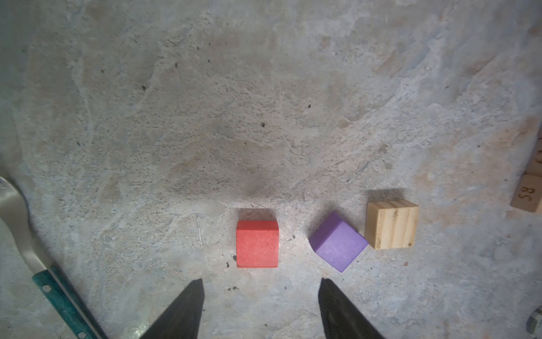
Someone faces the lens and wants the matte red cube at (x=257, y=248). Starting from the raw striped-grain cube at (x=391, y=225), which way should they reach, their left or right?
right
After rotating the image a quarter turn to the left, would the raw striped-grain cube at (x=391, y=225) sit below or above the matte red cube at (x=257, y=248)?
above
